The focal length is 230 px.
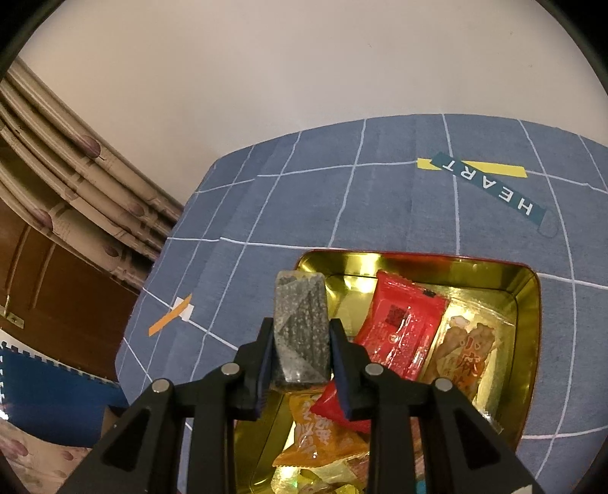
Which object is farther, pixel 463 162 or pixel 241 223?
pixel 241 223

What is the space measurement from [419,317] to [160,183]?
1004 millimetres

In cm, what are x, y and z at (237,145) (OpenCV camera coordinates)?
(-14.3, -27.2, 48.0)

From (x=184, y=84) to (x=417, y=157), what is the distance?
0.46 metres

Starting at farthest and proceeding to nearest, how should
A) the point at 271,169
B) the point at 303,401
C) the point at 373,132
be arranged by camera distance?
1. the point at 271,169
2. the point at 373,132
3. the point at 303,401

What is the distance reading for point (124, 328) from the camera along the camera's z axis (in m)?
0.80

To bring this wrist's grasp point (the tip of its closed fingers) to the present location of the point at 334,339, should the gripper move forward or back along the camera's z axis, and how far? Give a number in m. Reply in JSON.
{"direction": "back", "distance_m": 0.026}

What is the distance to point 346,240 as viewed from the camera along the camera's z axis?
0.23 m

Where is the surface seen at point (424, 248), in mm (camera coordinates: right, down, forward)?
(109, -12, 182)

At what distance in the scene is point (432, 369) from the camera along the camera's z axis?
122mm

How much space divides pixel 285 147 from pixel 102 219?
0.80m

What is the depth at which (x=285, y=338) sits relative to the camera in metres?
0.10

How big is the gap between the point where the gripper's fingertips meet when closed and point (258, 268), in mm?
152

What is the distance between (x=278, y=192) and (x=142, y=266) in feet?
2.79

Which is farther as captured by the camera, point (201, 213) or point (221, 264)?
point (201, 213)

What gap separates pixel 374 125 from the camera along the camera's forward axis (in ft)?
0.96

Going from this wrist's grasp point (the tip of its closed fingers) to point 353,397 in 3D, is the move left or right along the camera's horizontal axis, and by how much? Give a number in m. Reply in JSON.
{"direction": "right", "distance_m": 0.018}

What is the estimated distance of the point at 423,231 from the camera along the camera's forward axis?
0.619 ft

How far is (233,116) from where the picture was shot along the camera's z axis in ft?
1.31

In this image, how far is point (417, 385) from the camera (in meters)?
0.07

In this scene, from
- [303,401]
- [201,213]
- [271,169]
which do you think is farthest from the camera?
[201,213]

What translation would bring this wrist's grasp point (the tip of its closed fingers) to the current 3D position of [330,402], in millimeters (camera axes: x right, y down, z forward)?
(19, 54, 2)

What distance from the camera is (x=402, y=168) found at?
0.765ft

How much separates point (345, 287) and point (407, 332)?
75 millimetres

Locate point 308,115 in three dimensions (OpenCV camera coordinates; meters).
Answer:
(0.017, -0.257, 0.349)

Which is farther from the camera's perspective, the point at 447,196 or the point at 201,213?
the point at 201,213

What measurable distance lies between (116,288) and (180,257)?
0.68 metres
